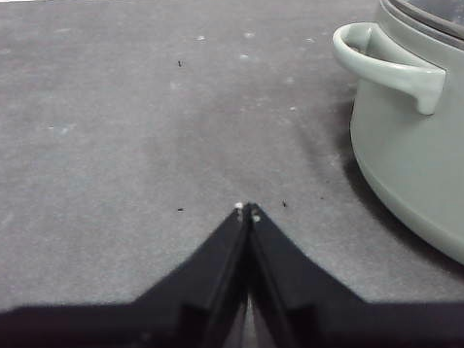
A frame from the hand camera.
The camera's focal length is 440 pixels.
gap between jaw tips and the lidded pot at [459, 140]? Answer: 133 millimeters
